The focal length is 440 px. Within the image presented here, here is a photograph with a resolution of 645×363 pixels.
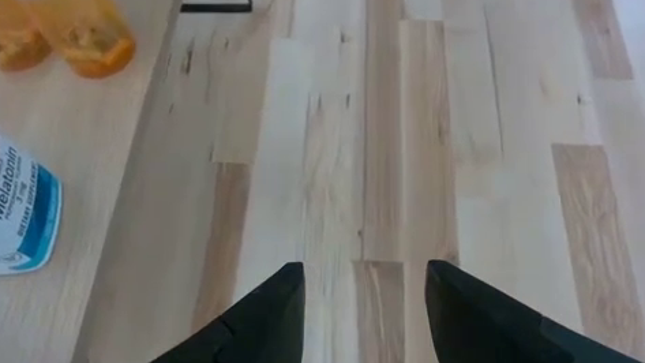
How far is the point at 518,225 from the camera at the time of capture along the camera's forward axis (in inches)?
14.10

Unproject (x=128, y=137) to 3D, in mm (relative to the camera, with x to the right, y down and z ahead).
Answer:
(-101, -23, 232)

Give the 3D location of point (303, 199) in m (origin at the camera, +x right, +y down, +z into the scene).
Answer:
(-0.016, 0.016, 0.376)

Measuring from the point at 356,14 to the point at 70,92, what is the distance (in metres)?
0.313

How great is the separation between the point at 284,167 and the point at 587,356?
13.48 inches

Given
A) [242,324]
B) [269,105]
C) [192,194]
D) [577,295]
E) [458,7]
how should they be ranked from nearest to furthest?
[242,324] < [577,295] < [192,194] < [269,105] < [458,7]

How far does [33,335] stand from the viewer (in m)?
0.185

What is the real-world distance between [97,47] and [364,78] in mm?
254

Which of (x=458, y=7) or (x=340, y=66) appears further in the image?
(x=458, y=7)

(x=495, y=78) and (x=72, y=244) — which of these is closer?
(x=72, y=244)

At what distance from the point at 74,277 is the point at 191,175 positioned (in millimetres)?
201

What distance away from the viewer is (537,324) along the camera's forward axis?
7.0cm

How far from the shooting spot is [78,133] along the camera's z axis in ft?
0.769

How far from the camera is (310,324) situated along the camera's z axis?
0.328 m

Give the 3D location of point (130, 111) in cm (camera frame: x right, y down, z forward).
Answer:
(-10.4, -3.8, 24.0)

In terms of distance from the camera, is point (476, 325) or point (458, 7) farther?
point (458, 7)

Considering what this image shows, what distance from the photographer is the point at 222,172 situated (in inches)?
15.41

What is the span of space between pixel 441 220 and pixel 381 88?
0.144 metres

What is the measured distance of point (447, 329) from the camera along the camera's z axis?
89 millimetres

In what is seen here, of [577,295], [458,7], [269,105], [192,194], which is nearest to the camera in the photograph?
[577,295]

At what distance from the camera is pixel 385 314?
32.9cm

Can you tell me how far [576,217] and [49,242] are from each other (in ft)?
1.212

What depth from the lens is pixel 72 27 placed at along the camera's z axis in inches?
8.88
